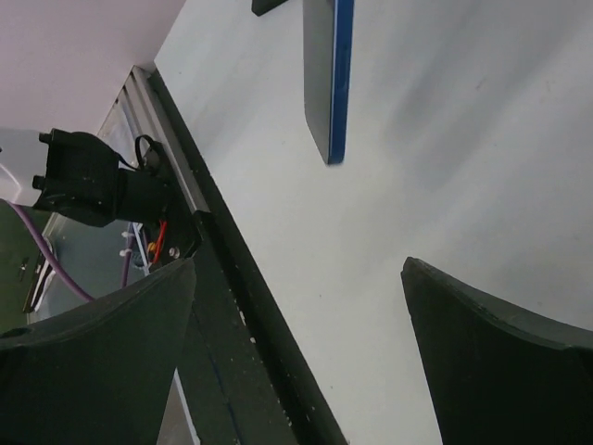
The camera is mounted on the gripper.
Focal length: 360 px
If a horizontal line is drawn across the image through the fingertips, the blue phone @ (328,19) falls above it.
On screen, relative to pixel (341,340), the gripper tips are higher.
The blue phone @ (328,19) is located 10 centimetres from the end effector's fingertips.
